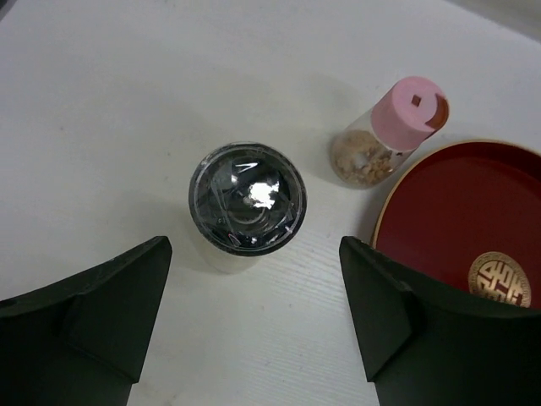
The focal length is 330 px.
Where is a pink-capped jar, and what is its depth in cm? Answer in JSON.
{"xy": [380, 139], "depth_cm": 26.1}
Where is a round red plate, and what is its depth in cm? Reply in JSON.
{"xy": [459, 222], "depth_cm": 33.9}
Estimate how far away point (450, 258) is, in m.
0.327
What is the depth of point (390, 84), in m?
0.374
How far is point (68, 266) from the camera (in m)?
0.271
